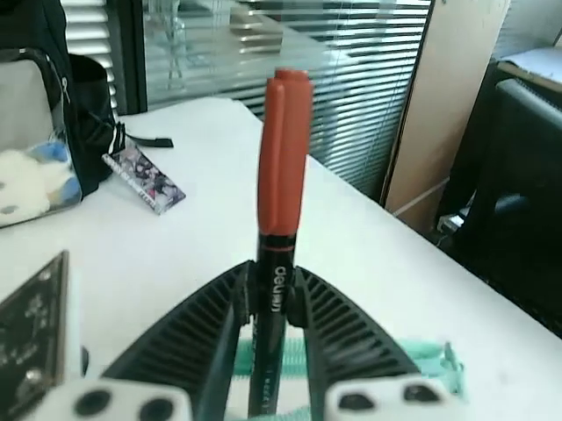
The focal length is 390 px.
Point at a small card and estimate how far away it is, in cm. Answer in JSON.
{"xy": [144, 181], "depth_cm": 47.2}
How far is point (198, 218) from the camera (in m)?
0.475
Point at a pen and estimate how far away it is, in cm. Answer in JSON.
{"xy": [280, 210], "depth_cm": 12.1}
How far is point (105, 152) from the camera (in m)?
0.456
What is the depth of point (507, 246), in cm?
59.4
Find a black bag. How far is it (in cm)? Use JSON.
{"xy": [88, 87], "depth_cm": 41.8}
